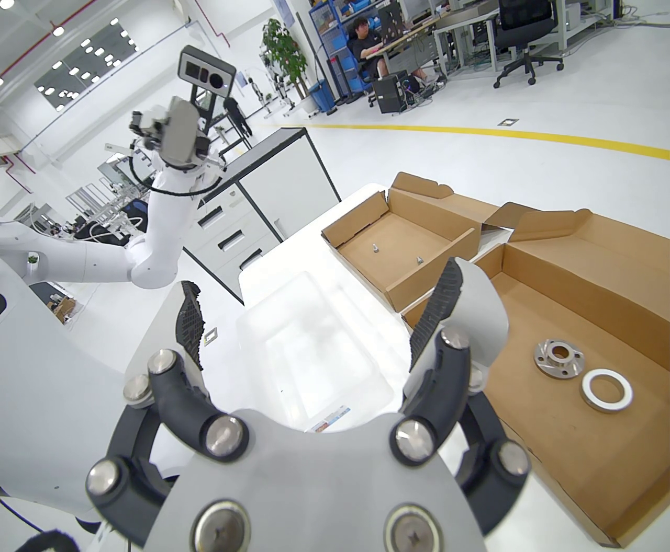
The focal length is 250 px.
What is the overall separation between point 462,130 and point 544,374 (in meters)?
2.675

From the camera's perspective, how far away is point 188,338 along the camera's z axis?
9.0 cm

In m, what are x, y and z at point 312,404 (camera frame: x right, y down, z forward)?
(-0.016, 0.250, 0.444)

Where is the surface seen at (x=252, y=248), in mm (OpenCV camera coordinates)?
(-350, -82, 1269)

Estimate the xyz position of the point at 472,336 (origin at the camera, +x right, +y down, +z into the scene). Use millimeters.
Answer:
(49, 23, 78)

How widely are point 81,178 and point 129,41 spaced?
2.750 meters

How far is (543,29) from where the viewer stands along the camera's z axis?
212.9cm

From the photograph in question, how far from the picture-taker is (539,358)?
0.324 m

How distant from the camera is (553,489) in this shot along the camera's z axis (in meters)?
0.222

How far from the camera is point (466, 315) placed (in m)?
0.080

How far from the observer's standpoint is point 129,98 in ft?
14.837

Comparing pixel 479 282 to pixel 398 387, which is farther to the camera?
pixel 398 387

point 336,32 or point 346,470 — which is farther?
point 336,32

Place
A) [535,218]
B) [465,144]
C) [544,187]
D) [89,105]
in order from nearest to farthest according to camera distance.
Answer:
[535,218]
[544,187]
[465,144]
[89,105]

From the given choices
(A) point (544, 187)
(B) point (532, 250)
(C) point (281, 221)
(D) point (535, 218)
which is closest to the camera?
(B) point (532, 250)

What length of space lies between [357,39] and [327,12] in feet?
2.501

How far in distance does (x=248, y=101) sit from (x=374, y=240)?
18.826 ft

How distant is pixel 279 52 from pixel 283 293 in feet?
16.254

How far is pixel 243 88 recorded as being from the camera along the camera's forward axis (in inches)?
195.22

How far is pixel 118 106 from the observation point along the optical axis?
14.838 ft

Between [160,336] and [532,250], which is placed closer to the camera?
[160,336]

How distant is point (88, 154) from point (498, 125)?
6.703 m

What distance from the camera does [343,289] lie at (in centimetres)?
60.3
